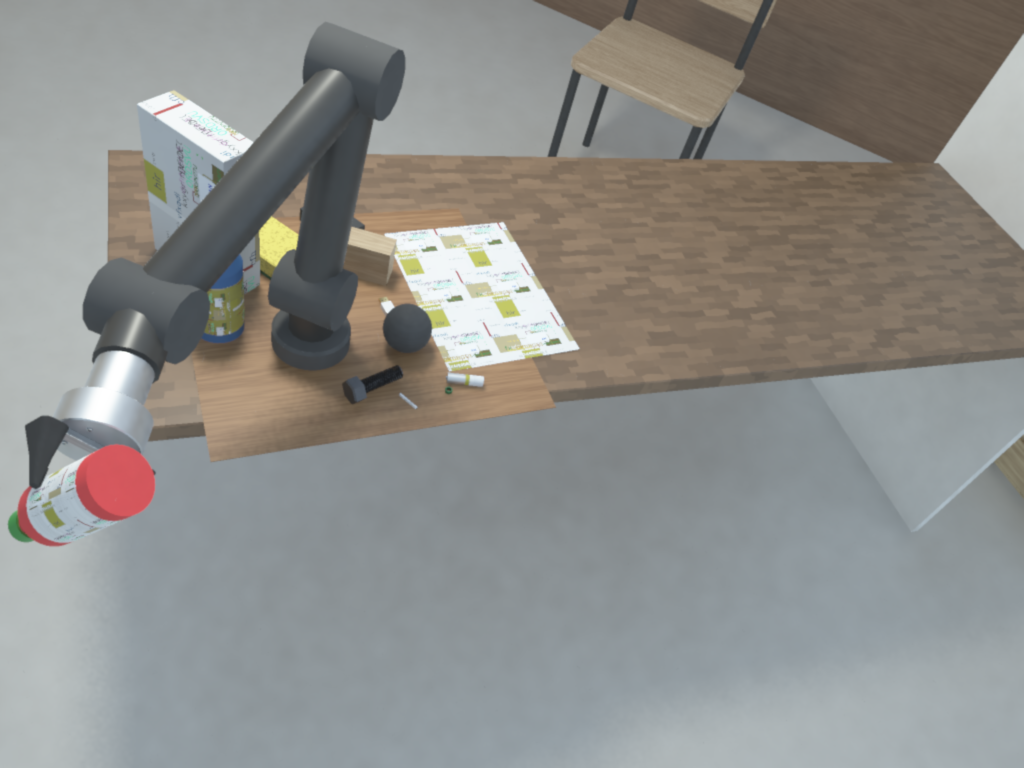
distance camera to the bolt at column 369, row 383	1.08 m.
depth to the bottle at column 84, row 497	0.63 m.
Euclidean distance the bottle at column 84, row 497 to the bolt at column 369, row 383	0.48 m.
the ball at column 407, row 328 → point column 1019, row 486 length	1.91 m.
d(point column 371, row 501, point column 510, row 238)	0.71 m.
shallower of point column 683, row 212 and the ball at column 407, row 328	The ball at column 407, row 328.
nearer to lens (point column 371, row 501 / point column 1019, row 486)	Point column 371, row 501.
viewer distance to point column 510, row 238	1.38 m.
